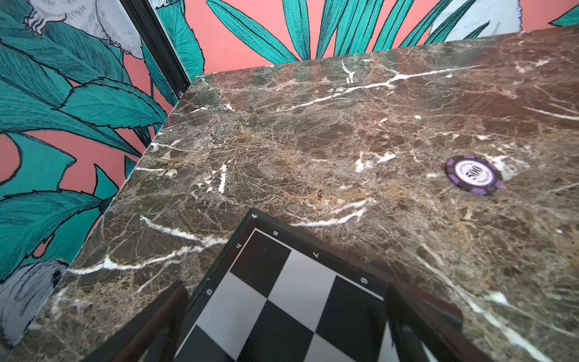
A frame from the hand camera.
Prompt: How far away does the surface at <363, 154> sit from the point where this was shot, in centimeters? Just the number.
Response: 21.6

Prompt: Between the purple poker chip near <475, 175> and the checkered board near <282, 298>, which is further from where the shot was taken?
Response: purple poker chip

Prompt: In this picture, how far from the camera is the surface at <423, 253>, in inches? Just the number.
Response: 5.9

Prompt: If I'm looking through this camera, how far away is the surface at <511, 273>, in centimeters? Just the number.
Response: 13.4

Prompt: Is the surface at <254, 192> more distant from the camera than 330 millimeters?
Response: nope

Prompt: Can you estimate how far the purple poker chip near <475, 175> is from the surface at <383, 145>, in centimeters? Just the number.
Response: 8.0

